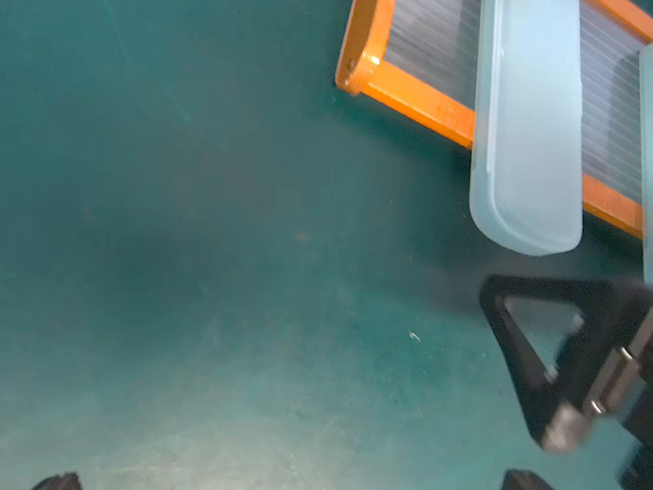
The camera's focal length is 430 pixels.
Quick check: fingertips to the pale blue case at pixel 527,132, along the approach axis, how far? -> 18.3 centimeters
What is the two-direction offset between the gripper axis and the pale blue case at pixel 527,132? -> right: 13.5 centimeters and up: 1.8 centimeters
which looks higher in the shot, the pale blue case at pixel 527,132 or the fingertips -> the pale blue case at pixel 527,132
